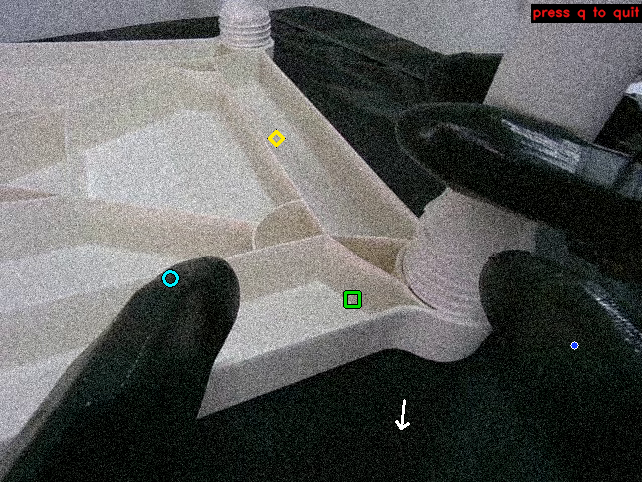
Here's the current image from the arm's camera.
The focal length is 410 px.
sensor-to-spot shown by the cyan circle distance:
7.9 cm
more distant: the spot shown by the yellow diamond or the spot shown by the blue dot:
the spot shown by the yellow diamond
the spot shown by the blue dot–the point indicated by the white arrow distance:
12.1 cm
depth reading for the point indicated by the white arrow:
17.0 cm
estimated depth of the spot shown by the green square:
19.3 cm
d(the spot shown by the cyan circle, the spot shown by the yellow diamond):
24.4 cm
